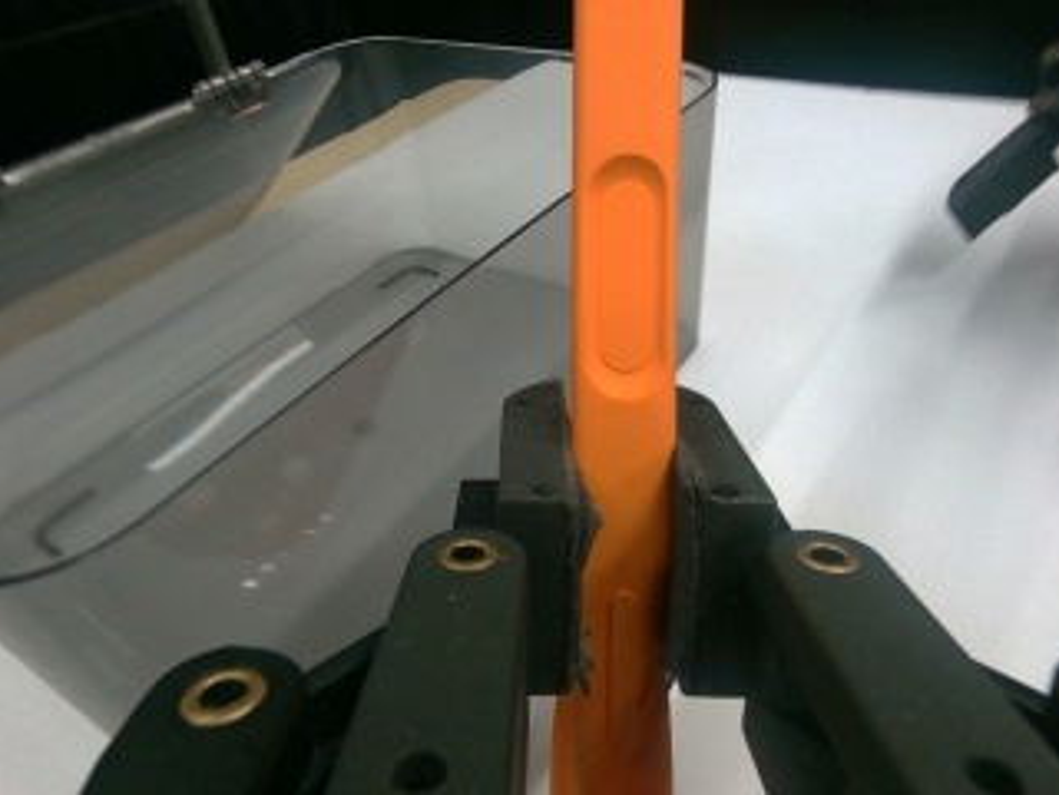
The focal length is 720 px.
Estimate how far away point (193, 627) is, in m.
0.12
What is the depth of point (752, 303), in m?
0.30
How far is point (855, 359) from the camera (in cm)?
26.6
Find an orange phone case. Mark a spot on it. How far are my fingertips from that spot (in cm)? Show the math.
Where the fingertips would meet: pixel (600, 445), depth ≈ 11.4 cm
Orange phone case: pixel (610, 720), depth ≈ 8.8 cm
Ahead = object depth - fingertip depth = 8.8 - 11.4 = -2.6 cm
Right of the fingertips ≈ -0.1 cm
Down from the fingertips ≈ 3.2 cm
Distance = √(ahead² + right² + down²) = √((-2.6)² + (-0.1)² + 3.2²) = 4.1 cm
